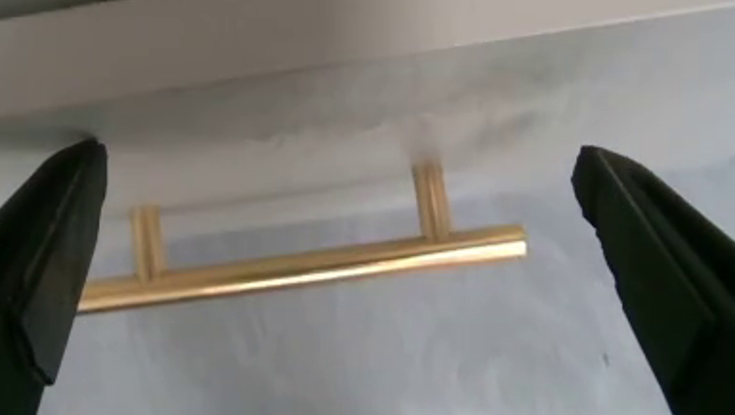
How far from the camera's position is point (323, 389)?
0.293 metres

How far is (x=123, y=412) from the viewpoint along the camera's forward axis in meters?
0.299

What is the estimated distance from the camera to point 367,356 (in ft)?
0.965

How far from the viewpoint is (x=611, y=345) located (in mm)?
304

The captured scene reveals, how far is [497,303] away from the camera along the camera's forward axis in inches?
11.82

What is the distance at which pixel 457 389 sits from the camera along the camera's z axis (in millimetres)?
292
